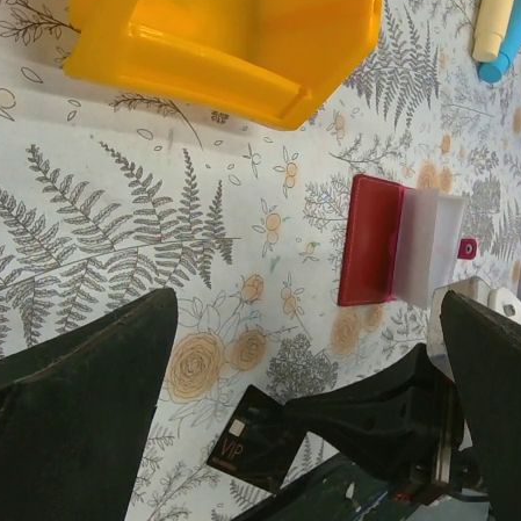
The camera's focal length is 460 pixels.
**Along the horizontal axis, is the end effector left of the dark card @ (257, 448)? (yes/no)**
no

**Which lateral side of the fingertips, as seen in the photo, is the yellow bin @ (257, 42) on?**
left

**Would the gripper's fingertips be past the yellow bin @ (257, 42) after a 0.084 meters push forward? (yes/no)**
no

